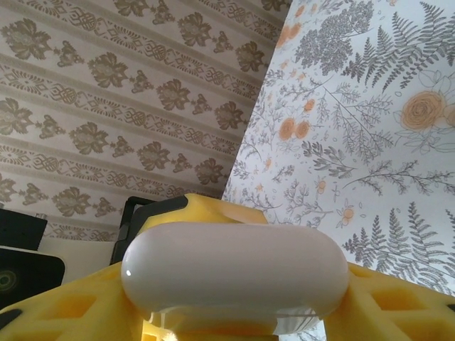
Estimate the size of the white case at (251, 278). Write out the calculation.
True span ≈ 5.5 cm
Edges: (121, 275), (346, 281)
Span in the image = √((346 - 121)² + (281 - 275)²) = 225 px
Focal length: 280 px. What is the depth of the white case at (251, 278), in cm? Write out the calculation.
Depth = focal length · true span / span in the image = 280 · 5.5 / 225 = 6.8 cm
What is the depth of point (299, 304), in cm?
6.5
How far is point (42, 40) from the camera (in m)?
0.49
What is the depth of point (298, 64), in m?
0.48
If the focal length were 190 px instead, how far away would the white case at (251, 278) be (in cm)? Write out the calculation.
Depth = focal length · true span / span in the image = 190 · 5.5 / 225 = 4.6 cm
